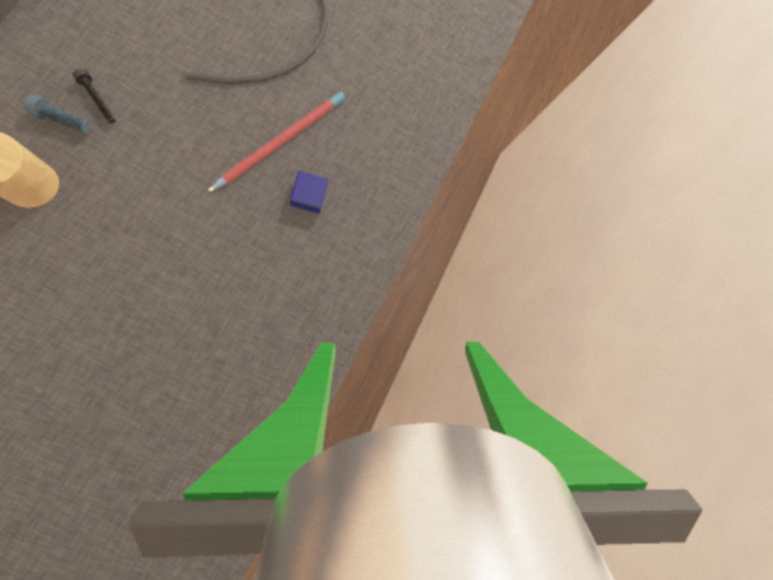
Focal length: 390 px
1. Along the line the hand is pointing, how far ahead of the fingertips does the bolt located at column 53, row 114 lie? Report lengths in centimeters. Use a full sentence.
The approach depth from the fingertips to the bolt located at column 53, row 114 is about 19.9cm.
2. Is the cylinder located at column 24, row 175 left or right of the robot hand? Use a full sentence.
The lateral correction needed for the cylinder located at column 24, row 175 is to the left.
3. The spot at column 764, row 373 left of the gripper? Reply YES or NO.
NO.
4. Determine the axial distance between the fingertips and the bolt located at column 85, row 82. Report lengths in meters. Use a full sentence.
Along the tool axis, the bolt located at column 85, row 82 sits beyond the tool tip by 0.223m.
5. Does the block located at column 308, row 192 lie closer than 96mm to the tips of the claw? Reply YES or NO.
NO.
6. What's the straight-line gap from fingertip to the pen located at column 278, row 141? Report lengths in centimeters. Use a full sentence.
The distance from the fingertips to the pen located at column 278, row 141 is 25.0cm.
